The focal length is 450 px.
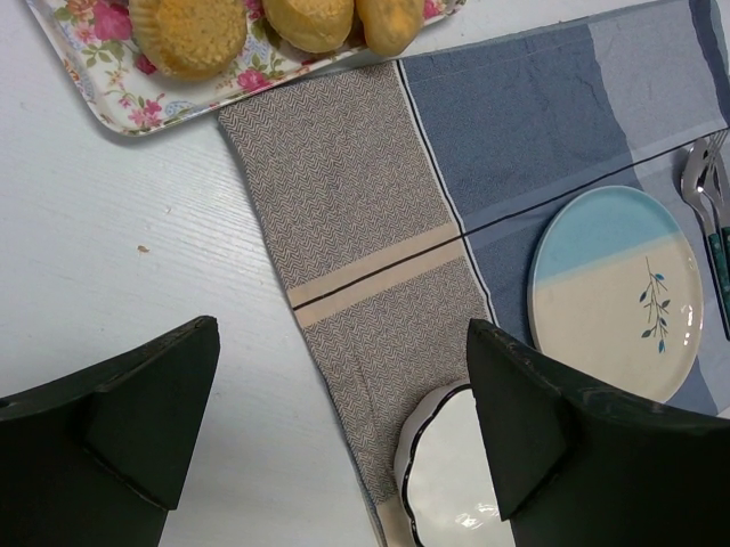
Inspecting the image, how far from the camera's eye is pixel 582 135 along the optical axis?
16.06 inches

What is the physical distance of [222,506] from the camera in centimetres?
28.9

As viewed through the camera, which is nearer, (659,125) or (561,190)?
(561,190)

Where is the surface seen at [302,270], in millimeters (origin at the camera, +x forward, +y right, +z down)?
(308, -37, -5)

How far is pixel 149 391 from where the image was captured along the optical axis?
99 mm

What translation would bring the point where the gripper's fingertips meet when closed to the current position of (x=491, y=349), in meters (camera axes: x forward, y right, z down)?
(-0.027, 0.042, 0.003)

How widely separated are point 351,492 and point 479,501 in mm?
104

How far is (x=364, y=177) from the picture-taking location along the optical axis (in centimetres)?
33.2

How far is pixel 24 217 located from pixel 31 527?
252 mm

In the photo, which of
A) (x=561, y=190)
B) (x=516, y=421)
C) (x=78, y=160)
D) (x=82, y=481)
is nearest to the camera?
(x=82, y=481)

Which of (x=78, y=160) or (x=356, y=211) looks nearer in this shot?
(x=78, y=160)

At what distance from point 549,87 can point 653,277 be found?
0.20 m

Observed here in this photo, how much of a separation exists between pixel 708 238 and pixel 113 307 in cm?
54.5

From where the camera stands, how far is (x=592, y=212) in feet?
1.31

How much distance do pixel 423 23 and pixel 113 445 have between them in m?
0.36

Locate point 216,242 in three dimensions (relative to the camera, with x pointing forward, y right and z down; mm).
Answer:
(296, -93, -24)

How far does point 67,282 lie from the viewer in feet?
0.87

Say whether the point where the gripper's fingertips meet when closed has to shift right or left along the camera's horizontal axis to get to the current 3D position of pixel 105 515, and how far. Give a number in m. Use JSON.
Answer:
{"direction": "left", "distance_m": 0.042}

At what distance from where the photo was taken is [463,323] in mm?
350

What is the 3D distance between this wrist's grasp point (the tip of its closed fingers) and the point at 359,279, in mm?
176

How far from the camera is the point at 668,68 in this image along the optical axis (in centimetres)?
45.3

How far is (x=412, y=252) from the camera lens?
0.34 metres

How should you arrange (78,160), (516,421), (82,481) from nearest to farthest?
1. (82,481)
2. (516,421)
3. (78,160)

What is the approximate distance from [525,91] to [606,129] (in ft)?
0.32

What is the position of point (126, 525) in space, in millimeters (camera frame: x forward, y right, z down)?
(91, -47, 51)

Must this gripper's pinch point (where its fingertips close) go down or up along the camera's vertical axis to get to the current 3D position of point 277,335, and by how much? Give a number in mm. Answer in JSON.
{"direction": "down", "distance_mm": 23}

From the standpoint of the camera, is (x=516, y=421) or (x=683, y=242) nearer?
(x=516, y=421)
